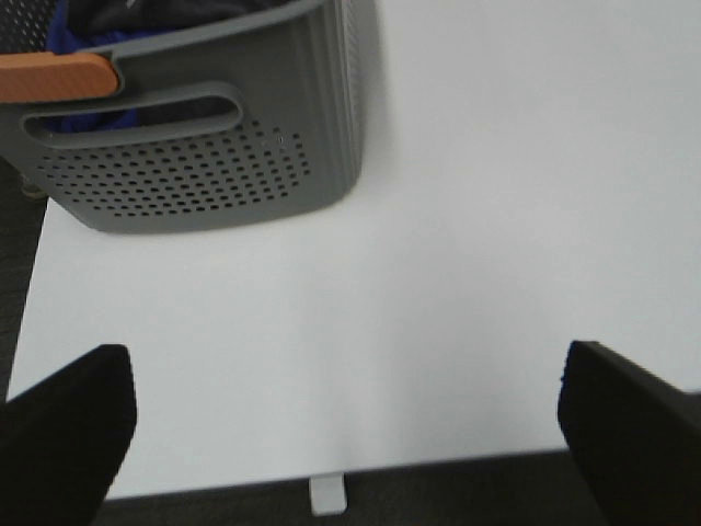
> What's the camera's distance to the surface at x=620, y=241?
~38.0 cm.
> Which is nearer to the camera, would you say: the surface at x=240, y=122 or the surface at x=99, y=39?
The surface at x=240, y=122.
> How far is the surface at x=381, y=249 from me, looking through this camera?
~40.0 cm.
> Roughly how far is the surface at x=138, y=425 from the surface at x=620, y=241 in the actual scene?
~35.0 cm.
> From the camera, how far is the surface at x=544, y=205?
~40.2 cm.
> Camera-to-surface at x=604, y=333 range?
~35.0 cm.
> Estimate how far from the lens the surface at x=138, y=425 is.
~35.8 cm.
